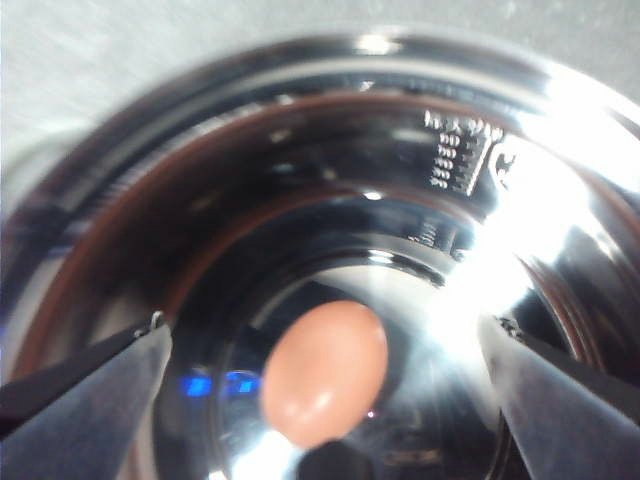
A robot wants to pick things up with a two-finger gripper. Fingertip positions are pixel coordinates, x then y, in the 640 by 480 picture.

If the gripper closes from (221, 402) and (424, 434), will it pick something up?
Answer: Yes

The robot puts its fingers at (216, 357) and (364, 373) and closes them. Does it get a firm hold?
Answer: No

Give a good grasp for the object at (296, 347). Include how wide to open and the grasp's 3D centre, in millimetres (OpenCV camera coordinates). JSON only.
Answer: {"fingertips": [[262, 457], [388, 299]], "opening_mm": 81, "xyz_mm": [0, 56, 187]}

